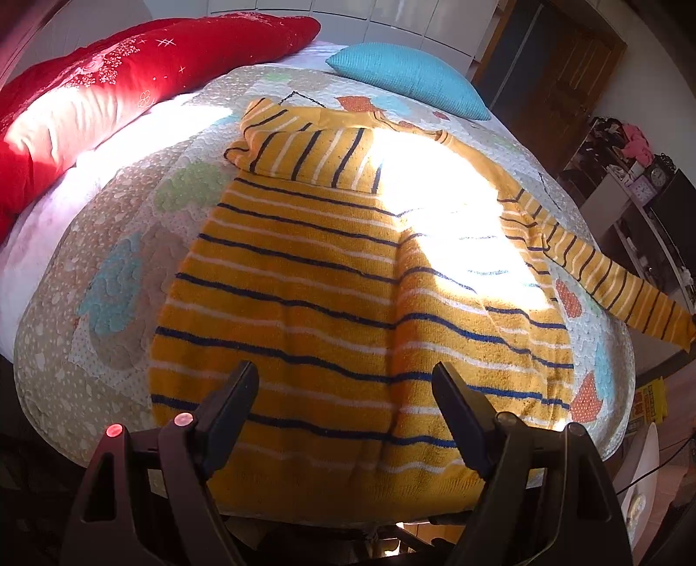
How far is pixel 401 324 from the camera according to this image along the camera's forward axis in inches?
6.89

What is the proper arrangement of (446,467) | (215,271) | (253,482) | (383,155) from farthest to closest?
(383,155) → (215,271) → (446,467) → (253,482)

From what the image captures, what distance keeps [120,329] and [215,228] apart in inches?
4.32

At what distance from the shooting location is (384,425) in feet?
0.459

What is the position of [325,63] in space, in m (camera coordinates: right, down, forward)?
(-0.066, -0.771, 0.663)

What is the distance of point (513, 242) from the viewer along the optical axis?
273 mm

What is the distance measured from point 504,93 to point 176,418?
3.613 meters

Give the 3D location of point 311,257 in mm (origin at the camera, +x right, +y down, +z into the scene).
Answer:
(-26, -25, 201)

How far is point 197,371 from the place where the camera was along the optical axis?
133mm

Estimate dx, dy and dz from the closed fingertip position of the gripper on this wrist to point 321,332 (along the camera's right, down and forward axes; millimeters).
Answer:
(-15, -9, 35)

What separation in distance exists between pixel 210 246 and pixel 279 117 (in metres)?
0.208

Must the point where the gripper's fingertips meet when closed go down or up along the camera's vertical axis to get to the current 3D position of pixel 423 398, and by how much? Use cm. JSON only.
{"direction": "down", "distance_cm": 2.8}

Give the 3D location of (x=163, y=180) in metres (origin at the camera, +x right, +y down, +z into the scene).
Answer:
(-0.196, -0.120, 0.222)

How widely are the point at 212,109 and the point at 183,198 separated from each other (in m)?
0.231

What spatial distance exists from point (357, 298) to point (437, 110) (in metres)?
0.561

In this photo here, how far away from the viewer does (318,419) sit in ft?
0.445

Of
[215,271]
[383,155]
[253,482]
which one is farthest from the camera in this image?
[383,155]

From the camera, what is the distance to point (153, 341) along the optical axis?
13.5 centimetres

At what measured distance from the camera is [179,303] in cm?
15.1

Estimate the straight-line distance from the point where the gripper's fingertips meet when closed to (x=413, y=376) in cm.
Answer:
4.6

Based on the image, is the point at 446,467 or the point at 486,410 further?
the point at 446,467

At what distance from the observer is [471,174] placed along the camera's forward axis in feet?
0.948

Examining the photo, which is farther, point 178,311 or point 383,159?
point 383,159

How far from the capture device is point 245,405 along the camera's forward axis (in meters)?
0.094

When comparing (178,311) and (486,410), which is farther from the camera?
(178,311)

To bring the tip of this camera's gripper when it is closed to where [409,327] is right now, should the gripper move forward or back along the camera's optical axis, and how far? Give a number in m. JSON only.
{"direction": "forward", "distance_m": 0.036}

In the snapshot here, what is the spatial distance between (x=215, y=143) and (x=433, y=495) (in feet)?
1.342
